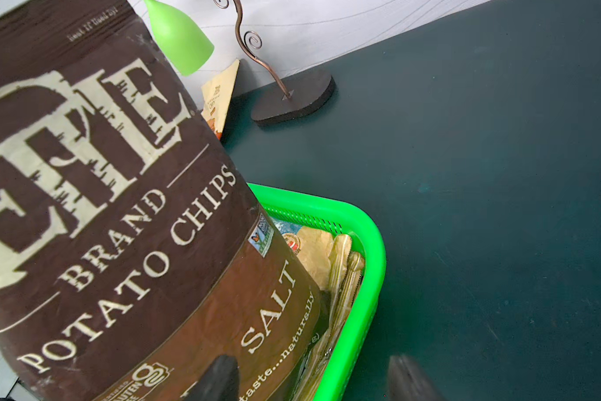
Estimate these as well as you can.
Measured sideways from the fingers, the position of the brown Kettle bag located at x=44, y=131 is 133 millimetres left.
Looking down the gripper's axis, the fingertips are behind the green basket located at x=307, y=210 by 233 millimetres.
The approach-axis offset between the TCP and the brown Kettle bag is 83 millimetres.
In the gripper's frame, the brown Kettle bag sits relative to its pointing line, up or down, at 52 millimetres up.
